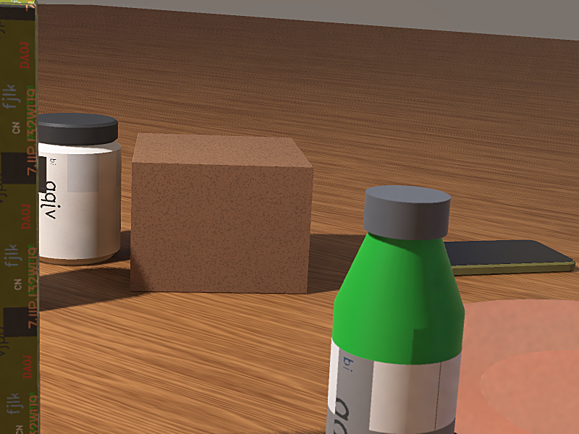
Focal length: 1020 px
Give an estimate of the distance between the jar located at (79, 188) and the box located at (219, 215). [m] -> Approx. 0.112 metres.
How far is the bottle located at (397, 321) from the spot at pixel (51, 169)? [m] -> Approx. 0.423 metres.
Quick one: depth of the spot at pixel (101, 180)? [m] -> Approx. 0.721 metres.
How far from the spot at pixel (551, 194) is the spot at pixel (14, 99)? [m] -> Approx. 0.833 metres.
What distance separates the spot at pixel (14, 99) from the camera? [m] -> Approx. 0.334 metres.
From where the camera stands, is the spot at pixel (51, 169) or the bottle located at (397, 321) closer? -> The bottle located at (397, 321).
